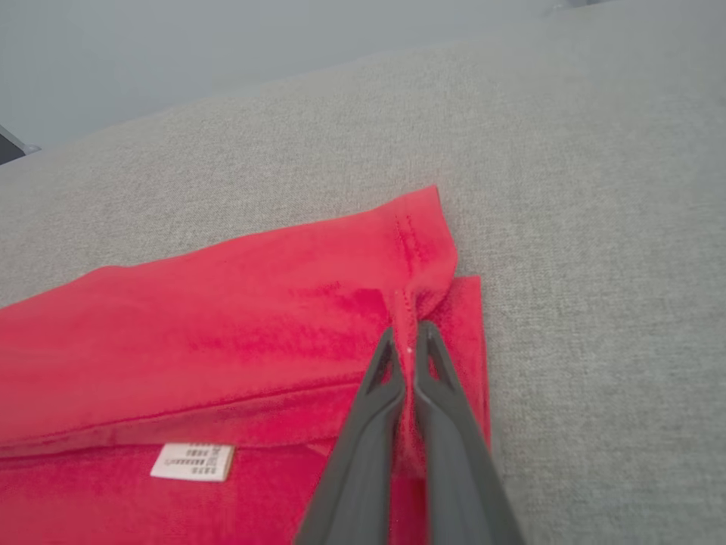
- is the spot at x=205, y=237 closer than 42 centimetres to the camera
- yes
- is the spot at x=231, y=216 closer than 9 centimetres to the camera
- no
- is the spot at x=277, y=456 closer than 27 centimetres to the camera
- yes
